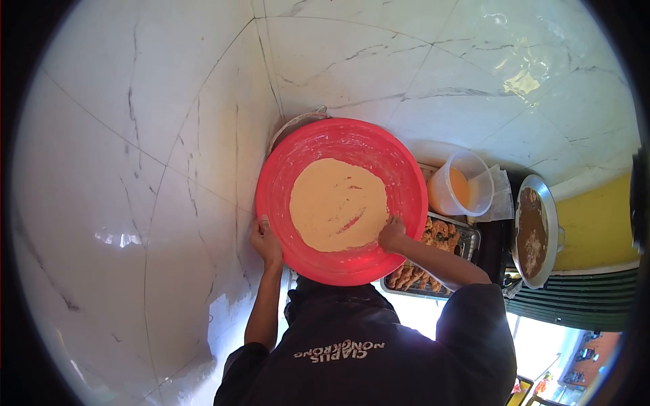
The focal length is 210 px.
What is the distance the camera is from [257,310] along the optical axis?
395 millimetres

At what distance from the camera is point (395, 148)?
553mm

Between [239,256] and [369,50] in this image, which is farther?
[239,256]

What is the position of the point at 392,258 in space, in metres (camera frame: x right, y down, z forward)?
(0.172, 0.161, 0.535)

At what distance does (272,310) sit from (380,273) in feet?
0.899

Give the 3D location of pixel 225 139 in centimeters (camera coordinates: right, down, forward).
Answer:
(-17.4, -10.1, 30.7)

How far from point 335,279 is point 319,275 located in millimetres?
41

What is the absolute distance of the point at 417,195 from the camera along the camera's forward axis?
542 mm

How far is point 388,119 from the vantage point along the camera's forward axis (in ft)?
1.703

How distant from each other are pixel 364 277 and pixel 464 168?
20.37 inches

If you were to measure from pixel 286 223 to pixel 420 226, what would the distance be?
0.377m

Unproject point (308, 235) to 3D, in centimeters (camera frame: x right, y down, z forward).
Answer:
(-6.5, 10.9, 64.2)

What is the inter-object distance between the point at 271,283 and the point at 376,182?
0.455 metres

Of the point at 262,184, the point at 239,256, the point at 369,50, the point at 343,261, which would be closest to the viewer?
the point at 369,50

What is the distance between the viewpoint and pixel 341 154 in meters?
0.668

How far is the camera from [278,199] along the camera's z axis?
0.590 meters

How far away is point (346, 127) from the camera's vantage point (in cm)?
56.4

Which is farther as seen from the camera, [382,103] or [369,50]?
[382,103]

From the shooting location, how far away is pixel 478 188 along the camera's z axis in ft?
2.037

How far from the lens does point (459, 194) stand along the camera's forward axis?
67.7 centimetres

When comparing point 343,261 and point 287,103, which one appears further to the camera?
point 343,261

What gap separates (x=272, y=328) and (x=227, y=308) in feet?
0.373

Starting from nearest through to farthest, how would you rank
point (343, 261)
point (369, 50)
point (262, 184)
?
1. point (369, 50)
2. point (262, 184)
3. point (343, 261)
